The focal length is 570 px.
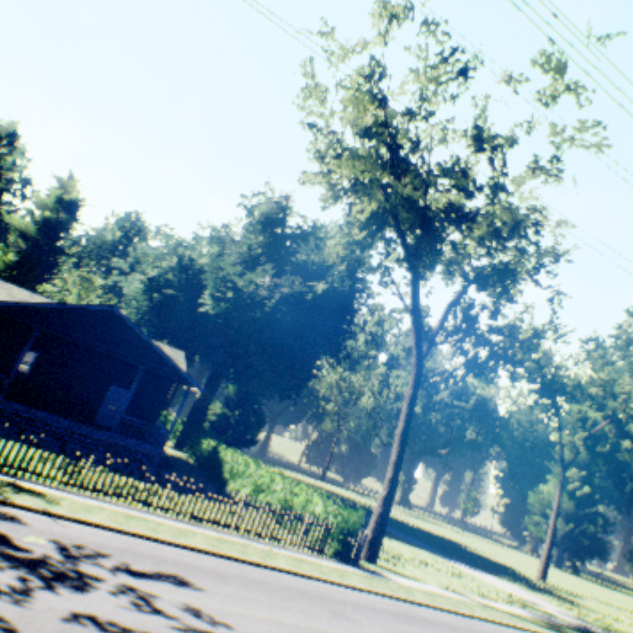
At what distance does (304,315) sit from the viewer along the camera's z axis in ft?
149

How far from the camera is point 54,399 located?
31.9 metres

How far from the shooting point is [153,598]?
36.5ft

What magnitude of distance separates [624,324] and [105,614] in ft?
256

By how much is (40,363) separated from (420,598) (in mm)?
23806

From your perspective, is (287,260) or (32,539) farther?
(287,260)

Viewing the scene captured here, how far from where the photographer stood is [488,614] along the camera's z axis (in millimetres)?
20186

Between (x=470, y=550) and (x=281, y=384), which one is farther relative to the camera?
(x=470, y=550)

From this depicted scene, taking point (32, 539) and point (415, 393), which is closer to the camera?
point (32, 539)

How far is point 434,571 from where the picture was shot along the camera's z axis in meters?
27.6

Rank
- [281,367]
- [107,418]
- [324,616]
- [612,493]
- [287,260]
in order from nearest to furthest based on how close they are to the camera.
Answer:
[324,616] → [107,418] → [281,367] → [287,260] → [612,493]

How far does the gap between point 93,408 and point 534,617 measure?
24795mm

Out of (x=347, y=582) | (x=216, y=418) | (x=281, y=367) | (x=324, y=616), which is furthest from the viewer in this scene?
(x=216, y=418)

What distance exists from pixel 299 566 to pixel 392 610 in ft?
10.1

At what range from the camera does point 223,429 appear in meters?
57.3

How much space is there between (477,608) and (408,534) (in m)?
23.8

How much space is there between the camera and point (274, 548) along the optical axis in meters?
19.4

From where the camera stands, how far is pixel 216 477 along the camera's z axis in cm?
3727

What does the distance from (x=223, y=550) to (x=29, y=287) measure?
59804mm

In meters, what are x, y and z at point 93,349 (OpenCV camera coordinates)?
(-10.76, 1.56, 29.93)

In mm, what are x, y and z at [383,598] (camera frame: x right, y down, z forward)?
(2168, 8609, 17748)

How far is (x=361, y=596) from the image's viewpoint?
17.0 m

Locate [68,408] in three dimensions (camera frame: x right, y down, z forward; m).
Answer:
(-13.18, 4.91, 33.29)
